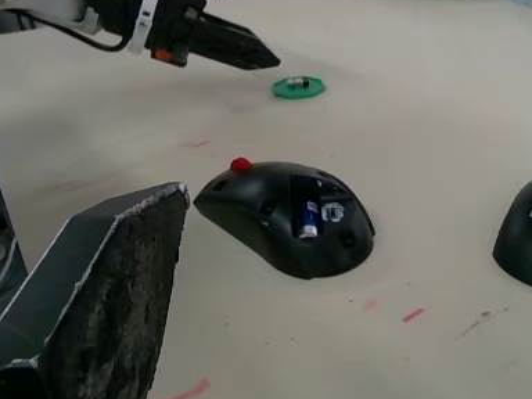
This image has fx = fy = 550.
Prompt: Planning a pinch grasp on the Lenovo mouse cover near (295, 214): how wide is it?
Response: ~5.7 cm

